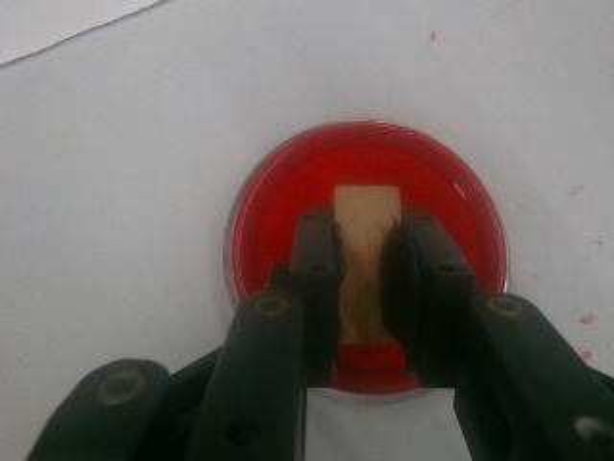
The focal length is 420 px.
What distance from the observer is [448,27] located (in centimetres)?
14.8

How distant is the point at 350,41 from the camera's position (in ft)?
0.476

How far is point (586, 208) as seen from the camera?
134 mm

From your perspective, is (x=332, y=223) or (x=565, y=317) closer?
(x=332, y=223)

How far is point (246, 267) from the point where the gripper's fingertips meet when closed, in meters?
0.031

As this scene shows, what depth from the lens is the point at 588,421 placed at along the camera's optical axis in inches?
1.86

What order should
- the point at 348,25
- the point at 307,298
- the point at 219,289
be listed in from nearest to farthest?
the point at 307,298 < the point at 219,289 < the point at 348,25

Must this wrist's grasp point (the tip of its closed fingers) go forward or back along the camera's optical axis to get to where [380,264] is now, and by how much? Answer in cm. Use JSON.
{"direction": "back", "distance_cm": 1.9}

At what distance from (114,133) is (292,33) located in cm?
6.8

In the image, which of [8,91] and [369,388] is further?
[8,91]

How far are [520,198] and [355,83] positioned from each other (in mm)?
67

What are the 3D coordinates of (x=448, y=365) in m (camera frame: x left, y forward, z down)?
(-0.027, 0.077, 0.025)

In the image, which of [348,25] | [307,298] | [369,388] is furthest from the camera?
[348,25]

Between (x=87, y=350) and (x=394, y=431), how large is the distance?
89mm

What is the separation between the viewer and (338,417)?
117mm

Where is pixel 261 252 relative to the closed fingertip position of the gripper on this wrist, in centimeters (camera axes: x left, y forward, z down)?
(2.7, 0.3, 0.0)

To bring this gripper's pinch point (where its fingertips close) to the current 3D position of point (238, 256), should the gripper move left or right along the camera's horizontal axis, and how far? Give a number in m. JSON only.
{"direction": "left", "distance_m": 0.033}

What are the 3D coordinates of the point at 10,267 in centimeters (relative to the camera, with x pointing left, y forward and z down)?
(8.5, 12.3, 1.1)

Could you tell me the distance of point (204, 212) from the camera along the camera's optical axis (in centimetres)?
12.9

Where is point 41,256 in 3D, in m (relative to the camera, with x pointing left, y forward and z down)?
(0.077, 0.124, 0.008)

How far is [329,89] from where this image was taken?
0.461 feet

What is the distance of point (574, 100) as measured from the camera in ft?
0.471

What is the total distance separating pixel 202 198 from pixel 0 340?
0.067 m

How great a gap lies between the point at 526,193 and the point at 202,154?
107mm

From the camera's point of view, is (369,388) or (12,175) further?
(12,175)

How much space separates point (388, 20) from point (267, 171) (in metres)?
0.078

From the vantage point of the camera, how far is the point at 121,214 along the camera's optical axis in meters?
0.128
